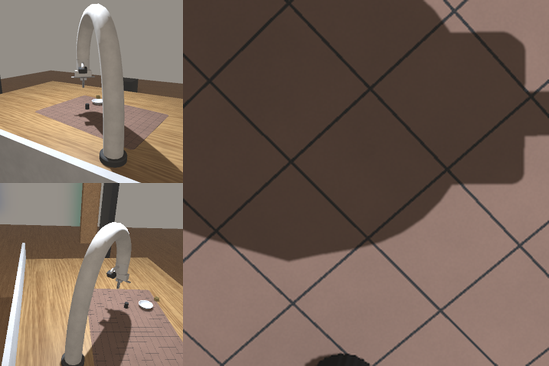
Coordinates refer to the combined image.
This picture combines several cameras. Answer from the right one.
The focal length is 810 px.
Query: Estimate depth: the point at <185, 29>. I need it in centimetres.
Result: 23.8 centimetres
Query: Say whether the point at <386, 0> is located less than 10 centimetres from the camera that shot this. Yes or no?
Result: no
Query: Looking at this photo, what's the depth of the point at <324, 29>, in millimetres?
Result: 233 millimetres
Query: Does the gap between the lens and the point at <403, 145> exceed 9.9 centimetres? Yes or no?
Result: yes
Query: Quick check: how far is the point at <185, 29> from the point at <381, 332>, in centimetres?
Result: 11.0 centimetres
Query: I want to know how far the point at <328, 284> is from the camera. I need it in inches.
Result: 10.2 inches
